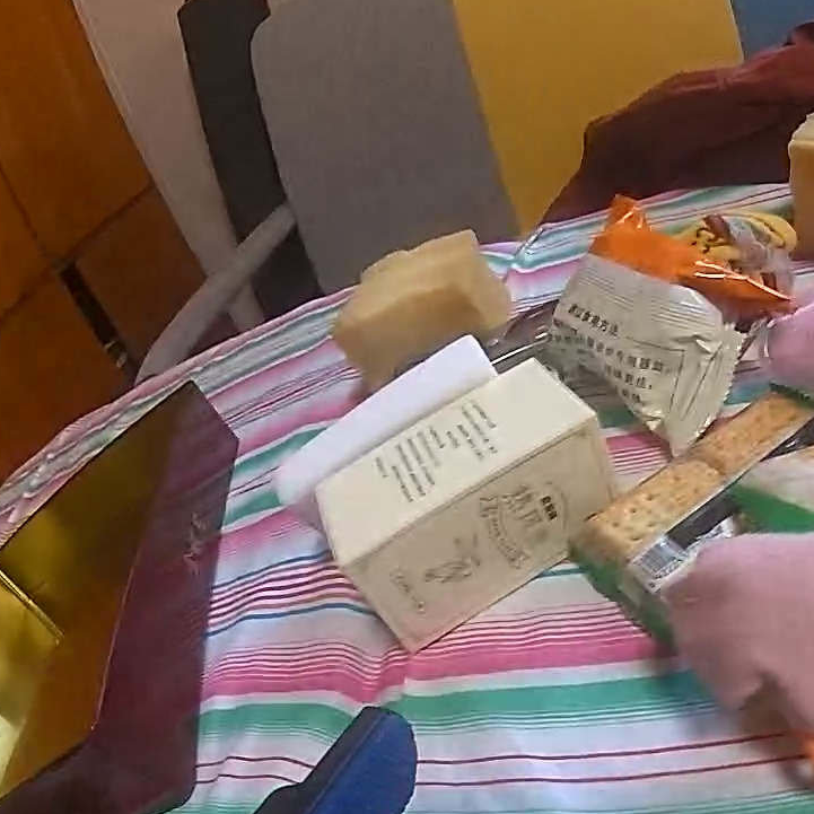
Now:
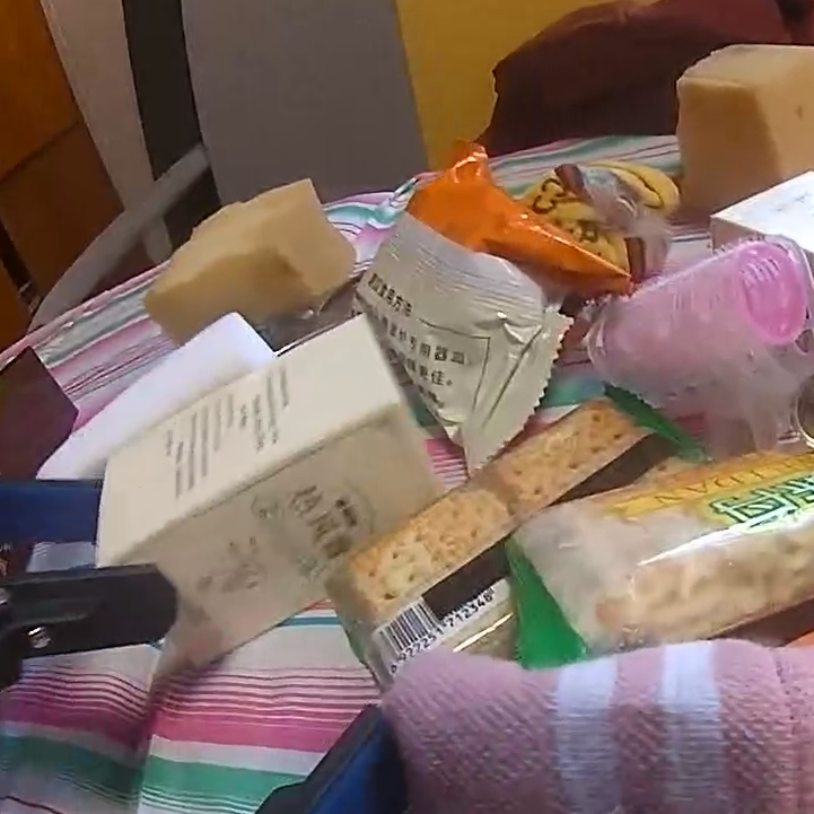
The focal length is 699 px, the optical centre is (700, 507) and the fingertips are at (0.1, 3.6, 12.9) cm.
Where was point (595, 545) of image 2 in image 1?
out of view
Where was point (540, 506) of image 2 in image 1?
[747, 466]
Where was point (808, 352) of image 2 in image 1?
out of view
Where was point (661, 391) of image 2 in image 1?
out of view
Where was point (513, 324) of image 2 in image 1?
[703, 339]
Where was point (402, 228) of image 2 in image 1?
[592, 267]
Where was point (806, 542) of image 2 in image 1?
out of view
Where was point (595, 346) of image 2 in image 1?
[762, 355]
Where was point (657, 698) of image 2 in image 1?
out of view
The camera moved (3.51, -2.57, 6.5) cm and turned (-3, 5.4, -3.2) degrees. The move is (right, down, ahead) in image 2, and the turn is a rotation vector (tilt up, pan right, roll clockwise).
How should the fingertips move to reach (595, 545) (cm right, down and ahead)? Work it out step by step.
In image 1: out of view, so can't triangulate
Estimated depth ≈ 13.7 cm
Right of the camera = (x - centre x) × depth / focal length = (595 - 700) × 13.7 / 699 = -2.1 cm
Down from the camera = (y - centre y) × depth / focal length = (545 - 507) × 13.7 / 699 = 0.7 cm
Offset = (right, down, depth) - fingertips = (-2.1, 0.7, 13.7) - (0.1, 3.6, 12.9) = (-2.2, -2.9, 0.8) cm
Is that point where the fingertips would close? no
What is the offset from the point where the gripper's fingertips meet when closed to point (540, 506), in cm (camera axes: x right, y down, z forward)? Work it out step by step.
In image 1: (747, 466)
Lens distortion: small
Without the rotation = (747, 466) rotated by (3, -5.4, 3.2) degrees = (684, 430)
Disparity in x = 684 - 540 = 144 px
Pixels from centre = 684 - 700 = -16 px
Depth = (focal length × move right - pixels from centre × move ahead) / disparity = (699 × 3.51 - (-16) × 6.5) / 144 = (2453.49 - (-104)) / 144 = 2557.49 / 144 = 17.8 cm
Right of the camera = (x - centre x) × depth / focal length = (540 - 700) × 17.8 / 699 = -4.1 cm
Down from the camera = (y - centre y) × depth / focal length = (506 - 507) × 17.8 / 699 = 0.0 cm
Offset = (right, down, depth) - fingertips = (-4.1, 0.0, 17.8) - (0.1, 3.6, 12.9) = (-4.2, -3.6, 4.9) cm
Is that point where the fingertips would close? no
